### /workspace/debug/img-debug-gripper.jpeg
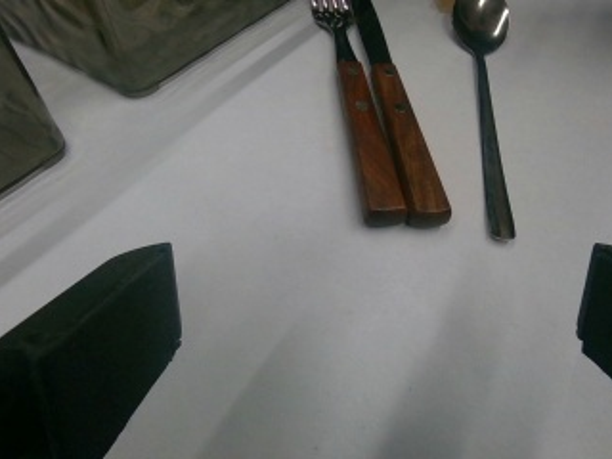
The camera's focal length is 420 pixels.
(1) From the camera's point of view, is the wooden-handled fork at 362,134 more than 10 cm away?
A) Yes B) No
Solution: A
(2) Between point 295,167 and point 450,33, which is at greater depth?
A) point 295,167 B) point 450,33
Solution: B
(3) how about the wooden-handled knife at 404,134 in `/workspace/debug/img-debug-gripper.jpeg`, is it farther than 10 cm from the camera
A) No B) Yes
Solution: B
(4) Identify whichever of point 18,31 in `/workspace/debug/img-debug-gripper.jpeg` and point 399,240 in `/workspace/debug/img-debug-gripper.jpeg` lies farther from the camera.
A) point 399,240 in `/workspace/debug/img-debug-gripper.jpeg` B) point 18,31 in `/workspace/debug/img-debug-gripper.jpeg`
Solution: B
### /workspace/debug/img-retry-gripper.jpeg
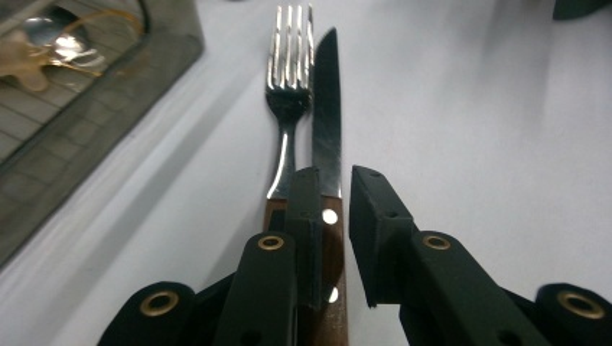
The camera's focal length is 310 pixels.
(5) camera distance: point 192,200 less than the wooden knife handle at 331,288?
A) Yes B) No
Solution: B
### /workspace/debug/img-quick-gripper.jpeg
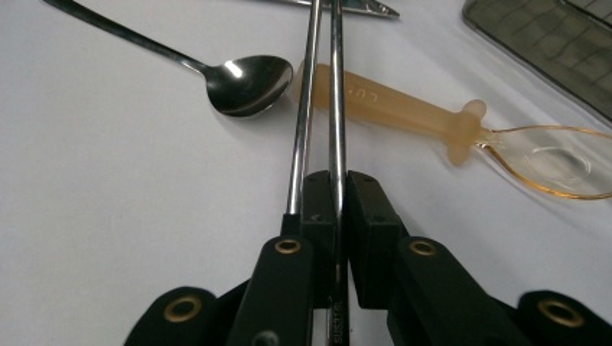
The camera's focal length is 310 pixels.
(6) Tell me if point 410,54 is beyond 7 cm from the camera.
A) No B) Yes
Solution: B
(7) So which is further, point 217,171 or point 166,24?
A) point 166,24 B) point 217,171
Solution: A
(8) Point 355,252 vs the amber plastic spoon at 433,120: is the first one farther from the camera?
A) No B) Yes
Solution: A
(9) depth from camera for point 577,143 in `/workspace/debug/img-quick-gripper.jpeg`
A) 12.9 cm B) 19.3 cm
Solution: A
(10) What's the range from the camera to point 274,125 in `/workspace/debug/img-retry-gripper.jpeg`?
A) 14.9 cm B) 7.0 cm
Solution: A
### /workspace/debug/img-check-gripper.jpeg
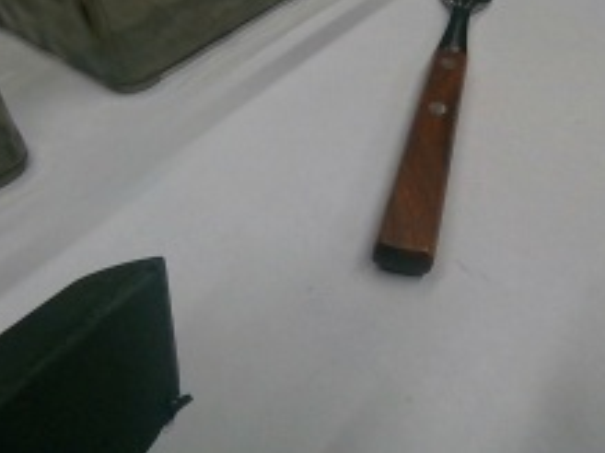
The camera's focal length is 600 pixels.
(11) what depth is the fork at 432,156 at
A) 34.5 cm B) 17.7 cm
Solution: B
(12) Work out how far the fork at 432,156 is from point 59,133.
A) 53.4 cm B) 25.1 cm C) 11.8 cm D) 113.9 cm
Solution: C
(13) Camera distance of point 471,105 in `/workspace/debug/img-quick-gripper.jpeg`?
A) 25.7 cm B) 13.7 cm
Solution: B
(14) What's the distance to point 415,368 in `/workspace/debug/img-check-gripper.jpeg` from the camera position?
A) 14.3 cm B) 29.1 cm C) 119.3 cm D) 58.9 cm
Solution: A
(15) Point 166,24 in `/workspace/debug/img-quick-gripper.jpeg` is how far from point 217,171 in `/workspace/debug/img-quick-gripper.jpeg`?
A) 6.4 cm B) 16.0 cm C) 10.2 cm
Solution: C
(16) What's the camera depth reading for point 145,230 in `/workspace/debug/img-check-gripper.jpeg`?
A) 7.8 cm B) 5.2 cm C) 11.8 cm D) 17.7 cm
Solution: D
